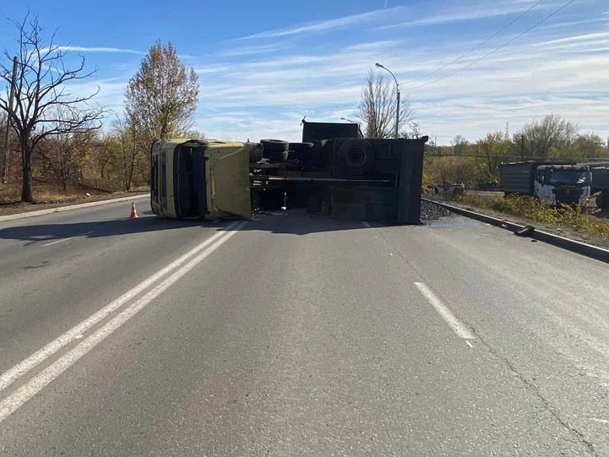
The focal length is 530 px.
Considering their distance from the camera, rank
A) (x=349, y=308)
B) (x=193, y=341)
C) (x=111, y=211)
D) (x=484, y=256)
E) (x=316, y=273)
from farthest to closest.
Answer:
(x=111, y=211)
(x=484, y=256)
(x=316, y=273)
(x=349, y=308)
(x=193, y=341)

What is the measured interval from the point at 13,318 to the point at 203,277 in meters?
2.66

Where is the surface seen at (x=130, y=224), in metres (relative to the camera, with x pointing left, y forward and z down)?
(5.03, 15.21, -0.13)

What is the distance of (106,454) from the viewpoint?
10.4ft

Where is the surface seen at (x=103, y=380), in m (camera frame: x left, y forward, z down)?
(1.58, 4.21, 1.19)

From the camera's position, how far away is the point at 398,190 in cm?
1525

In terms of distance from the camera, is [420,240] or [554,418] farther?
[420,240]

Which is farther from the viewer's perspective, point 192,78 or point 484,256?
point 192,78

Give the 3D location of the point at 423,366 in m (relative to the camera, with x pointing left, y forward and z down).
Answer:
(-1.02, 4.57, 1.17)

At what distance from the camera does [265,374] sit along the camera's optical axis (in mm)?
4359

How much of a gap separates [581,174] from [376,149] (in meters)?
15.3

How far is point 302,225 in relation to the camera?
573 inches

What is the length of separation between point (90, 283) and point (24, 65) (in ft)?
58.0

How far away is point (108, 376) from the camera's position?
4290 millimetres

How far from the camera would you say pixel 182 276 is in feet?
26.0

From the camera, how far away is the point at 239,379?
4.25m

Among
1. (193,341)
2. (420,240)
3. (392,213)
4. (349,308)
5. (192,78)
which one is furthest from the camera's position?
(192,78)

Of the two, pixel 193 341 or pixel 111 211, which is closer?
pixel 193 341

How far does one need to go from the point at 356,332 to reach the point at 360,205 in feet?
34.2

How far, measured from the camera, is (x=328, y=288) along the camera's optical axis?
7326 mm

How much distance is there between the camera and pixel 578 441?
3.41 metres

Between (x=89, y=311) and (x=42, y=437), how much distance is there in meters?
2.90

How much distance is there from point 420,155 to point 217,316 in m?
10.0
